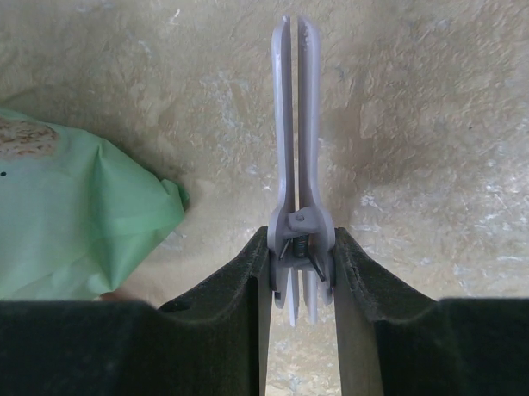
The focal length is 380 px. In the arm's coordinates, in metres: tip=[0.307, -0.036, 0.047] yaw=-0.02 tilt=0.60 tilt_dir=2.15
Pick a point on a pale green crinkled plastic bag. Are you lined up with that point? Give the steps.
Pale green crinkled plastic bag: at (55, 214)
Spot straight below the gripper: (303, 233)
Gap right in the image ≈ -0.112 m
Gap up in the image ≈ -0.001 m
Image right, in the arm's axes = (cos(yaw), sin(yaw)) = (cos(-0.02), sin(-0.02)) = (1.000, -0.020)
Image up, in the arm's axes = (-sin(yaw), cos(yaw)) = (0.020, 1.000)
Move = gap right × image right + gap up × image up = -0.112 × (1.000, -0.020) + (-0.001) × (0.020, 1.000) = (-0.112, 0.001) m
Target = tip + move = (0.307, -0.036) + (-0.112, 0.001) = (0.195, -0.035) m
Length of the move = √((-0.112)² + 0.001²) = 0.112 m
Lined up (within 0.02 m)? 0.112 ≥ 0.02, so no
